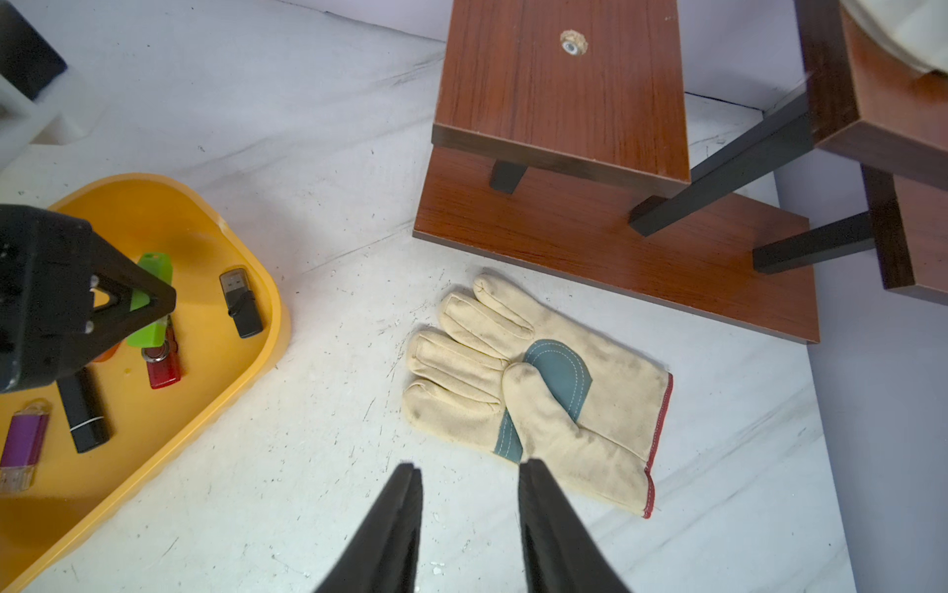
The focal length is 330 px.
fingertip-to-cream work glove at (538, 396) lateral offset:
6 cm to the right
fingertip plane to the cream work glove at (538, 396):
16 cm
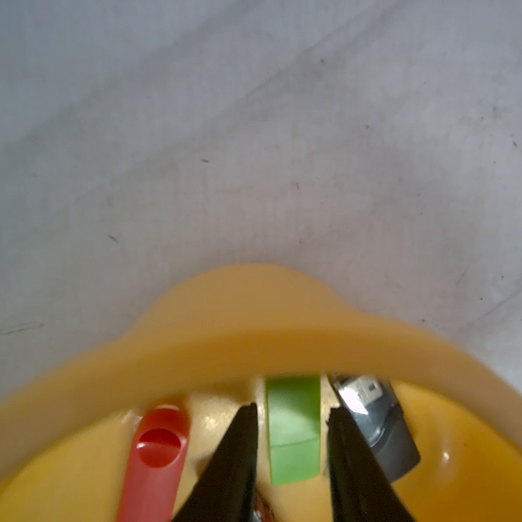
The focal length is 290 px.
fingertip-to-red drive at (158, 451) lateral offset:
5 cm to the left
